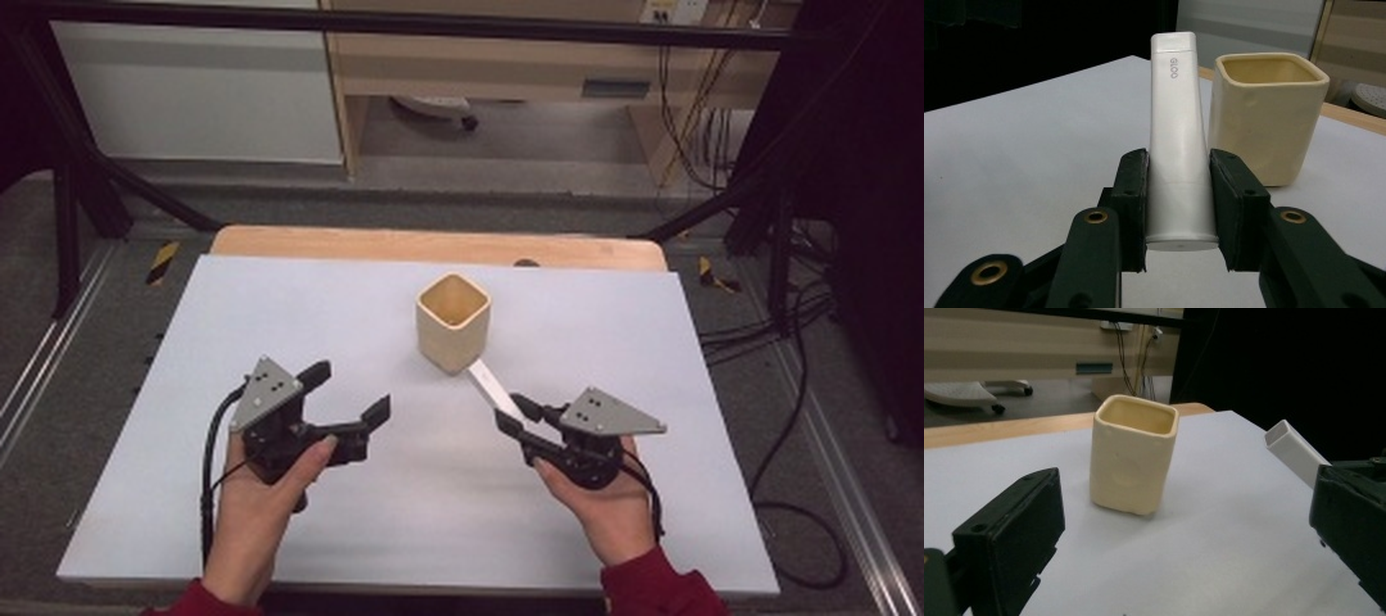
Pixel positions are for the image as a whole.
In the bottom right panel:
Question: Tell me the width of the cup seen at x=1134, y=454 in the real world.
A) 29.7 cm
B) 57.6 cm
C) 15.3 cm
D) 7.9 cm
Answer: D

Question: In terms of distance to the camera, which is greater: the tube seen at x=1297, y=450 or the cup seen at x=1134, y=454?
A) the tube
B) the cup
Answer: B

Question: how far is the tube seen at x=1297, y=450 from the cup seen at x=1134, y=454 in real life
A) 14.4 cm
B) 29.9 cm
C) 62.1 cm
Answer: A

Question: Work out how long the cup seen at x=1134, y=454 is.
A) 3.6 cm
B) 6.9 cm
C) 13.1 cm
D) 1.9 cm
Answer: C

